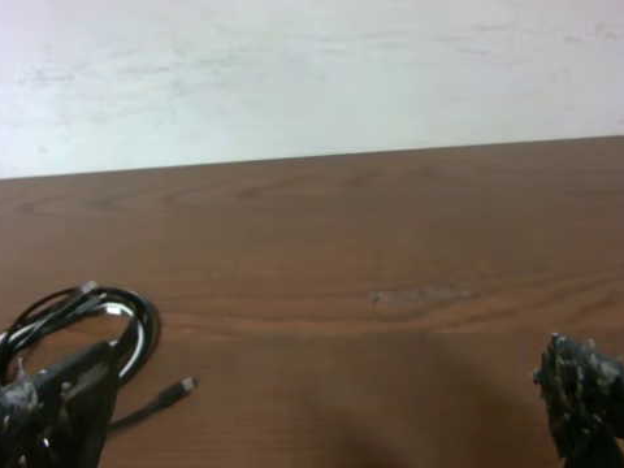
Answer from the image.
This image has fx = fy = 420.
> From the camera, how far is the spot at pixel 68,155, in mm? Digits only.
650
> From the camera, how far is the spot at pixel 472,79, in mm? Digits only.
548
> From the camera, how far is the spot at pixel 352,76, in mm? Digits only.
557
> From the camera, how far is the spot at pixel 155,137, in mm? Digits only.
625
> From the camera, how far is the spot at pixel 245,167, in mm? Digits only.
614
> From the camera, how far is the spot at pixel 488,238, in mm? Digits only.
406
